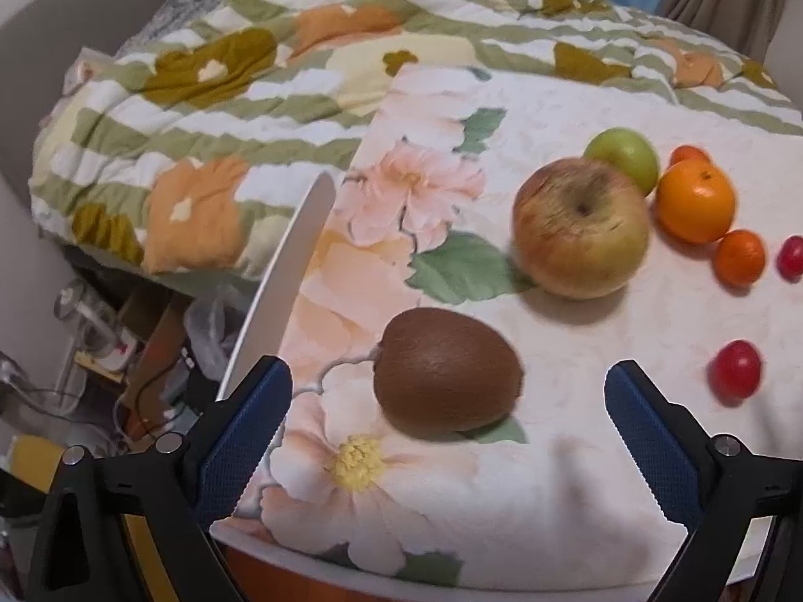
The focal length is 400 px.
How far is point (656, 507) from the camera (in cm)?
13.9
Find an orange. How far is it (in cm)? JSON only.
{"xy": [696, 201], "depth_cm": 20.6}
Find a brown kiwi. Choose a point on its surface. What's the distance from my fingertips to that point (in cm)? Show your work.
Where the fingertips would meet: at (449, 353), depth ≈ 13.1 cm
Brown kiwi: at (447, 374), depth ≈ 14.7 cm
Forward = object depth − fingertip depth = 14.7 − 13.1 = 1.6 cm
Right of the fingertips ≈ -0.1 cm
Down from the fingertips ≈ 1.3 cm
Total distance = √(forward² + right² + down²) = √(1.6² + (-0.1)² + 1.3²) = 2.1 cm
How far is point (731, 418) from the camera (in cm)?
16.2
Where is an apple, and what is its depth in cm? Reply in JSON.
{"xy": [579, 212], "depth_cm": 17.3}
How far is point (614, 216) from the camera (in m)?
0.169
